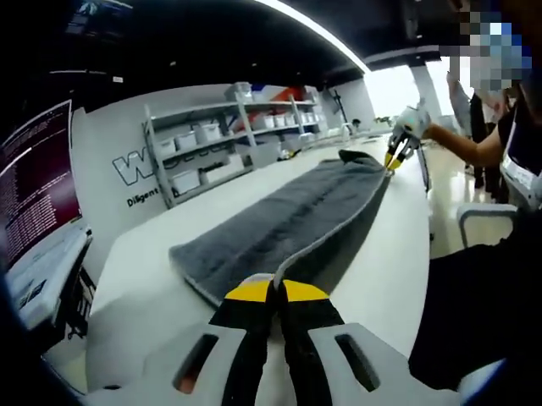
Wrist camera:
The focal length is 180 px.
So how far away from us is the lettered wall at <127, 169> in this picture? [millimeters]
About 1915 millimeters from the camera.
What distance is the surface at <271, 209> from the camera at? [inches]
15.6 inches or so.
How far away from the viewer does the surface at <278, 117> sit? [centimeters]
It's about 332.4 centimeters away.
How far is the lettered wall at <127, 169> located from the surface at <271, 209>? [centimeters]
Straight line: 265.4 centimeters.
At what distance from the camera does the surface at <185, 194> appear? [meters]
That's 2.139 meters.
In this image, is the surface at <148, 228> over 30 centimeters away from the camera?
yep
